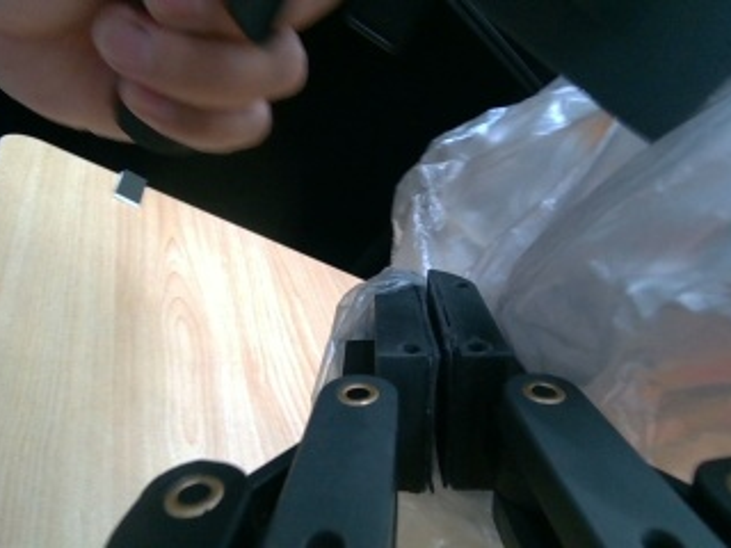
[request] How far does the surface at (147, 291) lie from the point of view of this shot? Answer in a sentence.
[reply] Its depth is about 14 inches.
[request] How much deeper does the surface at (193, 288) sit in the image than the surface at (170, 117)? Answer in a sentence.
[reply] The surface at (193, 288) is farther by 10 inches.
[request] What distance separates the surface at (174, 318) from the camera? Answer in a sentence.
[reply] I'd estimate 14 inches.
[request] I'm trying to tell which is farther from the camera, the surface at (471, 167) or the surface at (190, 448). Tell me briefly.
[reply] The surface at (190, 448), I'd say.
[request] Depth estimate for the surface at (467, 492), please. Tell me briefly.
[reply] Somewhere near 3 inches.
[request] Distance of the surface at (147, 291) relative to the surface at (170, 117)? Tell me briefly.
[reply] Somewhere around 10 inches.
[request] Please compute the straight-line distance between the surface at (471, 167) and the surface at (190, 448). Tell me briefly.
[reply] ~9 inches
